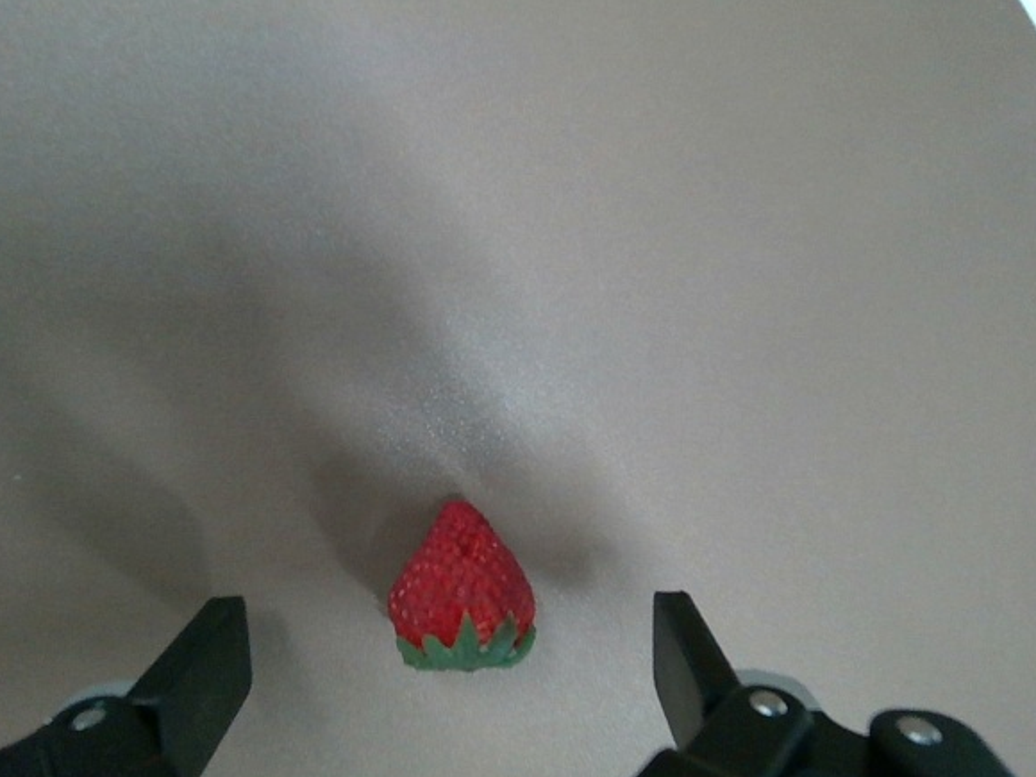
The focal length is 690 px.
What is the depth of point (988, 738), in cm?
20.2
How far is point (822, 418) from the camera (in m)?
0.18
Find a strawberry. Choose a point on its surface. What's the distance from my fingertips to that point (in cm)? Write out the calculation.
Where the fingertips would meet: at (451, 622), depth ≈ 16.4 cm
Strawberry: at (463, 608), depth ≈ 13.6 cm
Ahead = object depth − fingertip depth = 13.6 − 16.4 = -2.8 cm
Right of the fingertips ≈ 0.4 cm
Down from the fingertips ≈ -1.3 cm
Distance = √(ahead² + right² + down²) = √((-2.8)² + 0.4² + (-1.3)²) = 3.1 cm
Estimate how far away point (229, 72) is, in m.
0.15
